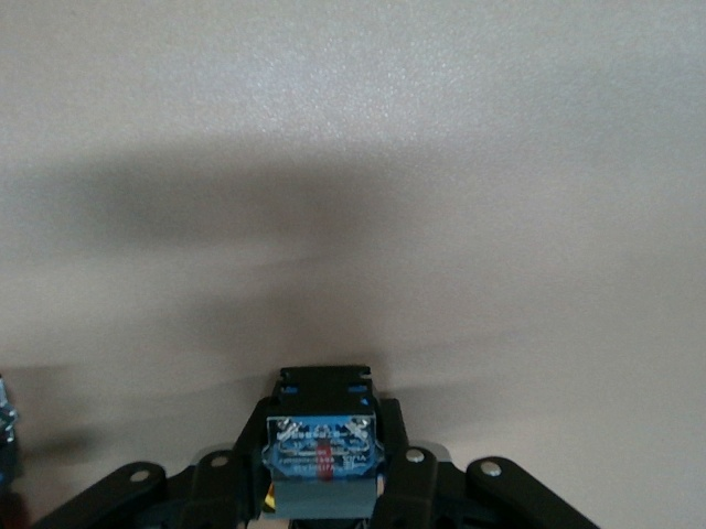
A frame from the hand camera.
[request] What depth would a depth sensor at the camera report for the spot at (660, 328)?
1. 8.2cm 2. 16.1cm 3. 31.6cm 4. 61.9cm
[reply] 2
[request] How far does the camera sit from the spot at (680, 143)?
1. 14.3cm 2. 3.3cm 3. 6.8cm 4. 1.6cm
[reply] 1
[request] Order the spot at (611, 154) and the spot at (162, 40) by distance to the camera: which is closest?
1. the spot at (611, 154) 2. the spot at (162, 40)
[reply] 2
[request] which of the spot at (279, 212) and the spot at (534, 500) does the camera see from farther away
1. the spot at (534, 500) 2. the spot at (279, 212)
[reply] 2
[request] How far off is the spot at (538, 219) from whoever took this picture?
1. 7.9cm 2. 26.7cm 3. 14.5cm 4. 49.0cm
[reply] 3
[request] Roughly how far is the spot at (534, 500) from the spot at (279, 212) in the actual scene?
1. 5.2cm 2. 1.3cm 3. 10.4cm 4. 2.6cm
[reply] 3
[request] So how far is the spot at (162, 40) from the spot at (680, 143)?
1. 16.7cm 2. 34.7cm 3. 149.5cm 4. 72.1cm
[reply] 1
